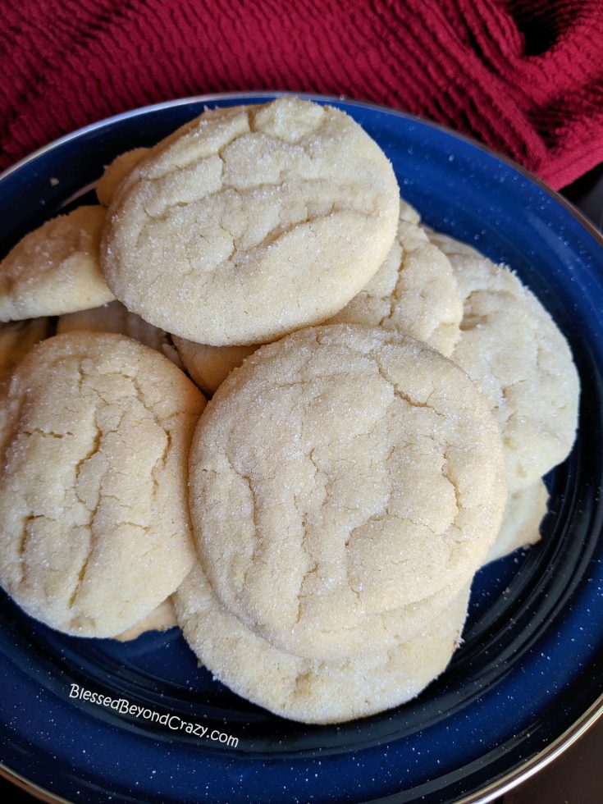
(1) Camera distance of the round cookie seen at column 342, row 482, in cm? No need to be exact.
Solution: Approximately 21 cm
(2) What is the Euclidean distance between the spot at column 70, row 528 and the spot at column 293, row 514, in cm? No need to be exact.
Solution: Approximately 5 cm
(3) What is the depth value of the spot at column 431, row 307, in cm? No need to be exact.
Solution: Approximately 23 cm
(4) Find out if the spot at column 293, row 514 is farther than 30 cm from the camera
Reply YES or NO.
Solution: NO
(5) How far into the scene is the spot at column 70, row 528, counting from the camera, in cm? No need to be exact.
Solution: Approximately 22 cm
